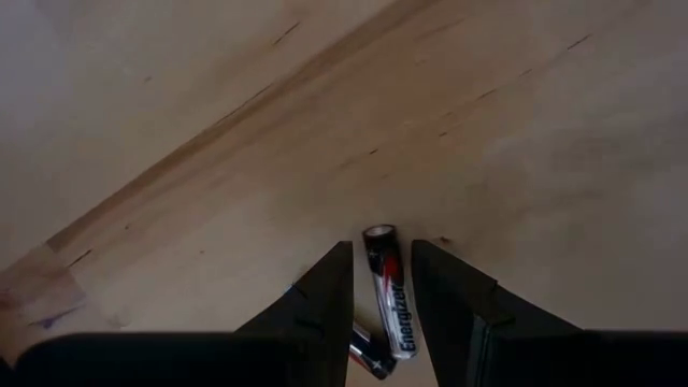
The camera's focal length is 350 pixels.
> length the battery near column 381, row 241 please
4.4 cm
